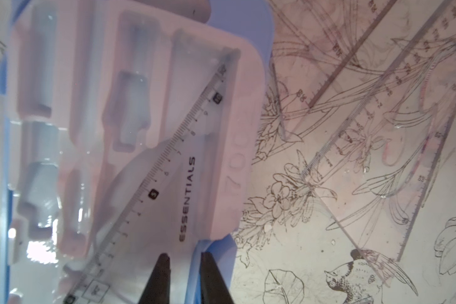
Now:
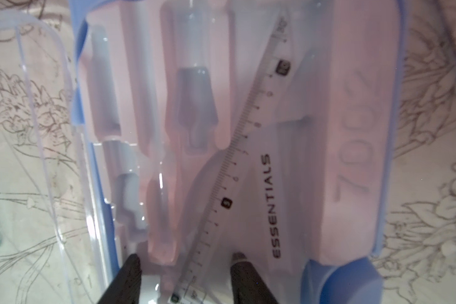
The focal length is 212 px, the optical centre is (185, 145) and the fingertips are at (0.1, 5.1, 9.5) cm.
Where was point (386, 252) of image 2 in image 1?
[237, 231]
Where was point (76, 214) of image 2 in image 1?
out of view
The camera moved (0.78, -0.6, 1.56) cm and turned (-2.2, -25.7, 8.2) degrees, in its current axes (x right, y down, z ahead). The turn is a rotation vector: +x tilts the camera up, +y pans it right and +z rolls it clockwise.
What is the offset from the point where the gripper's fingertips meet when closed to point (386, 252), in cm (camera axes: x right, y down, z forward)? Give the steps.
Match in image 1: (237, 231)
Lens distortion: small
With the camera's turn undone = (237, 231) rotated by (2.2, 25.7, -8.2) degrees = (373, 225)
Disparity in y = 225 − 252 = -27 px
Pixels from centre = 225 − 145 = 80 px
Depth = (focal length × move down − pixels from centre × move ahead) / disparity = (212 × (-0.6) − 80 × 1.56) / (-27) = (-127.2 − 124.8) / (-27) = -252 / (-27) = 9.3 cm
Right of the camera ≈ 8.9 cm
Down from the camera ≈ 4.4 cm
Offset = (right, down, depth) − fingertips = (8.9, 4.4, 9.3) − (0.1, 5.1, 9.5) = (8.8, -0.7, -0.2) cm
Between the fingers? no
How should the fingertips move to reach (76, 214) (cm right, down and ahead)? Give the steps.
Match in image 1: out of view, so can't triangulate
Estimated depth ≈ 10.7 cm
Right of the camera ≈ -5.5 cm
Down from the camera ≈ 3.2 cm
Offset = (right, down, depth) − fingertips = (-5.5, 3.2, 10.7) − (0.1, 5.1, 9.5) = (-5.6, -1.9, 1.2) cm
Between the fingers? no
